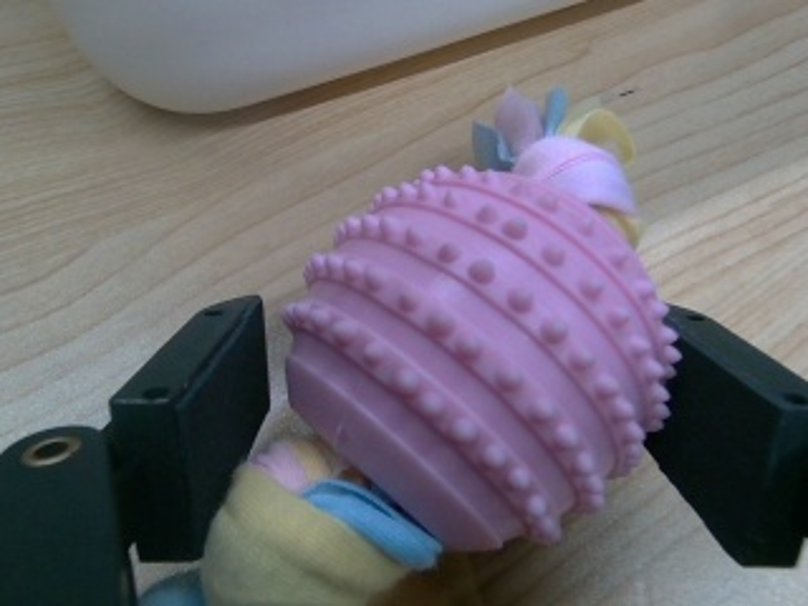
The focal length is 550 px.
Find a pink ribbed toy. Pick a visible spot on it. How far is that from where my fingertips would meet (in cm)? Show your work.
Where the fingertips would meet: at (441, 339), depth ≈ 11.4 cm
Pink ribbed toy: at (481, 359), depth ≈ 5.6 cm
Forward = object depth - fingertip depth = 5.6 - 11.4 = -5.8 cm
Right of the fingertips ≈ -0.1 cm
Down from the fingertips ≈ -0.2 cm
Distance = sqrt(forward^2 + right^2 + down^2) = sqrt((-5.8)^2 + (-0.1)^2 + (-0.2)^2) = 5.8 cm
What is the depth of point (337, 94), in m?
0.157
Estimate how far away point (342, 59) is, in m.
0.142
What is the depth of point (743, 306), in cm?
12.9
